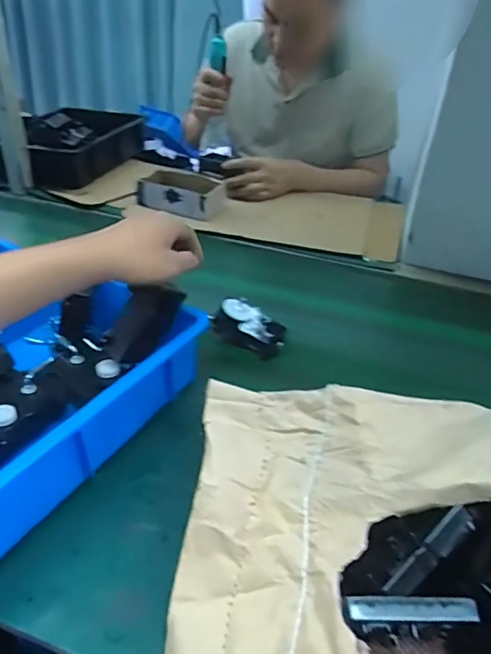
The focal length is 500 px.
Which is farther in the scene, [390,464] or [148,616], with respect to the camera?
[390,464]

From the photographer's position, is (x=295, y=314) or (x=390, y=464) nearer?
(x=390, y=464)

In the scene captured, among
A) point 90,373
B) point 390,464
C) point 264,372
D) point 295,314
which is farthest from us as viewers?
point 295,314

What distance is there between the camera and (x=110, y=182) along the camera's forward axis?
1178 mm

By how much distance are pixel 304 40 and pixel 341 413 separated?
107.2 centimetres

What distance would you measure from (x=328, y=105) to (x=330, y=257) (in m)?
0.56

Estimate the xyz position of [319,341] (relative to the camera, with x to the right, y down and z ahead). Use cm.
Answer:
(11.3, 2.3, 76.4)

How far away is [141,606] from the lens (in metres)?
0.41

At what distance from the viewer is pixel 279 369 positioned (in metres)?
0.70

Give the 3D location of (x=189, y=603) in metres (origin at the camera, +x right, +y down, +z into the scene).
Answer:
(-0.044, 0.216, 0.388)

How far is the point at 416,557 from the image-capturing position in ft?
1.26

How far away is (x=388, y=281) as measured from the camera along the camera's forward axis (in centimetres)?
91.0

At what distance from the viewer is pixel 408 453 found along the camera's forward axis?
0.46 meters

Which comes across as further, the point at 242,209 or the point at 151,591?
the point at 242,209

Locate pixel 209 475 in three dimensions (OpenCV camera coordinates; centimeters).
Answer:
(-3.0, 12.5, 42.1)

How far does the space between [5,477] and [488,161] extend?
119.9 centimetres

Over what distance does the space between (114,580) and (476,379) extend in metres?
0.55

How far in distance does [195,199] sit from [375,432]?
29.22 inches

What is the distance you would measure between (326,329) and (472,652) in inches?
18.57

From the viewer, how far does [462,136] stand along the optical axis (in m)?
1.15

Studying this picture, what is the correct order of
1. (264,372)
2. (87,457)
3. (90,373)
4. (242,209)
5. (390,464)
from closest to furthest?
(390,464) → (87,457) → (90,373) → (264,372) → (242,209)

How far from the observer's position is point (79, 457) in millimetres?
503

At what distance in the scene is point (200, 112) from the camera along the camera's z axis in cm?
120.1
